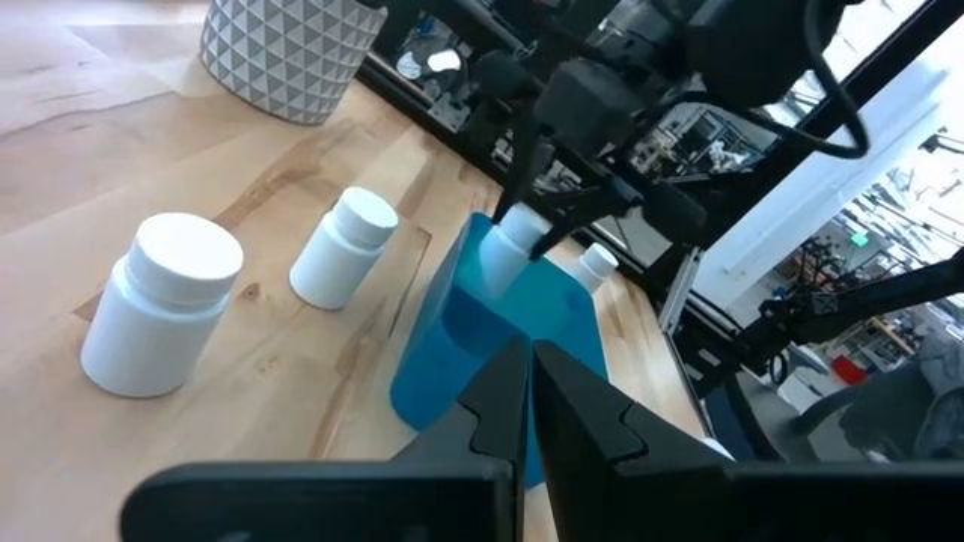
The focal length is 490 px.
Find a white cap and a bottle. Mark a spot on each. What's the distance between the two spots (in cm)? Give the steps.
White cap: pixel (186, 255), depth ≈ 18.1 cm
Bottle: pixel (166, 298), depth ≈ 18.0 cm
Difference across the image ≈ 1.8 cm
Depth difference = 18.1 - 18.0 = 0.1 cm
Distance = √(difference across the image² + depth difference²) = √(1.8² + 0.1²) = 1.8 cm
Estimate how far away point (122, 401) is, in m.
0.202
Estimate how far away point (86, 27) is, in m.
0.382
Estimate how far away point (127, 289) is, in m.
0.179
